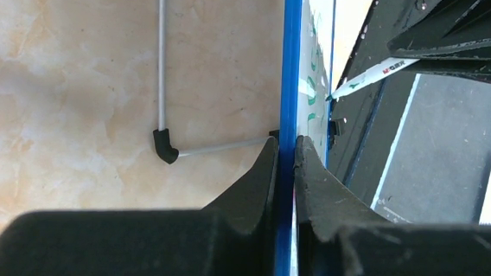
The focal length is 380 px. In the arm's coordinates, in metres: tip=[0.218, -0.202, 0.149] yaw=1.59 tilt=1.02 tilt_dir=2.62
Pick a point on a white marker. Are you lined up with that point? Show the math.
White marker: at (392, 65)
Spot straight below the gripper: (158, 118)
Offset right in the picture: about 0.113 m
Offset up in the picture: about 0.036 m
Picture right, in the arm's axes = (cos(yaw), sin(yaw)) = (cos(1.59), sin(1.59)) = (-0.019, 1.000)
Picture up, in the arm's axes = (-sin(yaw), cos(yaw)) = (-1.000, -0.019)
Move = offset right * picture right + offset up * picture up = 0.113 * (-0.019, 1.000) + 0.036 * (-1.000, -0.019) = (-0.038, 0.112) m
Target = tip + move = (0.218, -0.202) + (-0.038, 0.112) = (0.180, -0.090) m
Distance to move = sqrt((-0.038)^2 + 0.112^2) = 0.118 m
Lined up (within 0.02 m)? 0.118 >= 0.02, so no
